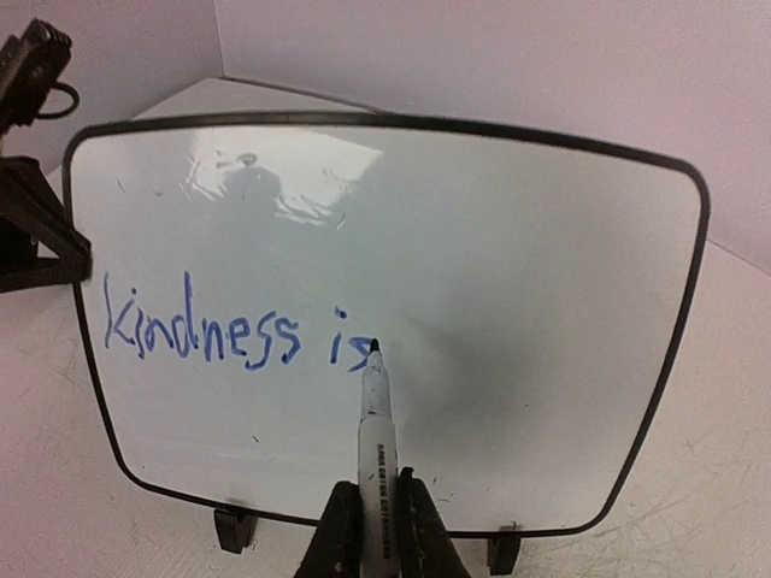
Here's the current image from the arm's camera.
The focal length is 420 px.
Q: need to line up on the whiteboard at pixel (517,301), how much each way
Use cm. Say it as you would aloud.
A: Right: five centimetres, up: two centimetres
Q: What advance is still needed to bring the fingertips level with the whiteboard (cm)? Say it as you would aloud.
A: Eight centimetres
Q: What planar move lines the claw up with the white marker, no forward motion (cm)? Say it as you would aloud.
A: Left: zero centimetres, up: one centimetre
